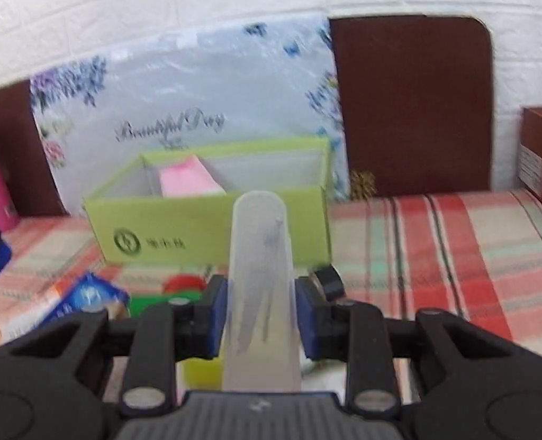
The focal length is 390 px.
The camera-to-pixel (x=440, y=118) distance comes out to 18.4in.
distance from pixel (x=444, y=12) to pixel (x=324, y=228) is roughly 12.9in
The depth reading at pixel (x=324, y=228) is 15.2in.
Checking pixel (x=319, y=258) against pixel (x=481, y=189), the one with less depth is pixel (x=319, y=258).
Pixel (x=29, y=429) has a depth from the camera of 1.7in.
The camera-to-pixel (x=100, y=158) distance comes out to 22.7in.
